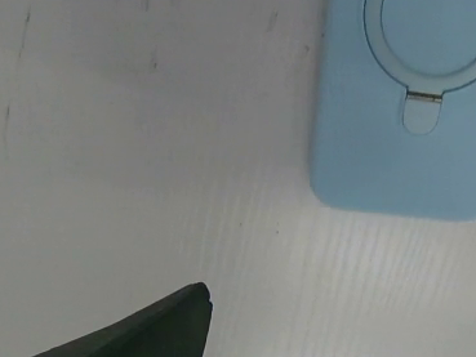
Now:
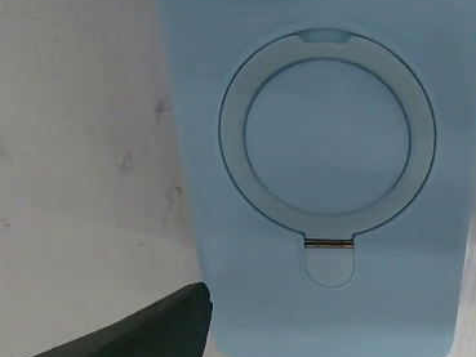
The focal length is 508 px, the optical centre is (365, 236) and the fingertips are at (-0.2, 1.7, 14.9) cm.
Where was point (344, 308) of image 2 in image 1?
[423, 154]
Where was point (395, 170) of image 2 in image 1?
out of view
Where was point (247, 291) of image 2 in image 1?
[352, 133]
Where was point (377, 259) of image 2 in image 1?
[455, 116]
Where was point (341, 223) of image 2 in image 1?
[436, 81]
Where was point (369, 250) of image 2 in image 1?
[451, 107]
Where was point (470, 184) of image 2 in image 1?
out of view
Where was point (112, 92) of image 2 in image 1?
out of view
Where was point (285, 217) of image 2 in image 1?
[397, 70]
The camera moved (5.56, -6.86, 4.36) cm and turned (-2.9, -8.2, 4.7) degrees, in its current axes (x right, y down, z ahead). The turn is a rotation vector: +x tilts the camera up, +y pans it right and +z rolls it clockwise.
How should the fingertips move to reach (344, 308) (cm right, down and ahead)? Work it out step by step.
Same point in image 1: (423, 154)
Lens distortion: small
Without the rotation = (423, 154) rotated by (2.9, 8.2, -4.7) degrees = (491, 117)
Parallax in y = 117 - 308 = -191 px
Pixels from centre = 117 - 236 = -119 px
Depth = (focal length * move down - pixels from centre * move ahead) / parallax = (508 * (-6.86) - (-119) * 4.36) / (-191) = (-3484.88 - (-518.84)) / (-191) = -2966.04 / (-191) = 15.5 cm
Right of the camera = (x - centre x) * depth / focal length = (344 - 365) * 15.5 / 508 = -0.6 cm
Down from the camera = (y - centre y) * depth / focal length = (308 - 236) * 15.5 / 508 = 2.2 cm
Offset = (right, down, depth) - fingertips = (-0.6, 2.2, 15.5) - (-0.2, 1.7, 14.9) = (-0.4, 0.5, 0.6) cm
If I closed now, would that point be between the fingertips? yes
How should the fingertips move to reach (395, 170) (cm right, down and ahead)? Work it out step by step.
Same point in image 1: out of view, so can't triangulate
Depth ~ 13.2 cm
Right of the camera = (x - centre x) * depth / focal length = (395 - 365) * 13.2 / 508 = 0.8 cm
Down from the camera = (y - centre y) * depth / focal length = (170 - 236) * 13.2 / 508 = -1.7 cm
Offset = (right, down, depth) - fingertips = (0.8, -1.7, 13.2) - (-0.2, 1.7, 14.9) = (1.0, -3.4, -1.7) cm
If I closed now, would that point be between the fingertips? no
